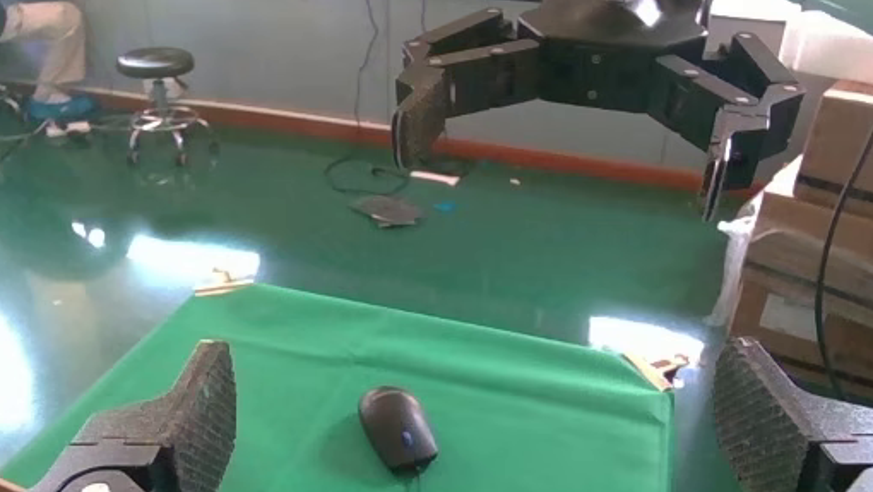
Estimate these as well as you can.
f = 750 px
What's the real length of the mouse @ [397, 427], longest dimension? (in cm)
Roughly 9.5 centimeters.
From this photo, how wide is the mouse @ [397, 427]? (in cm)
Roughly 6.0 centimeters.
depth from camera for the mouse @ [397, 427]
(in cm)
Roughly 71.6 centimeters.
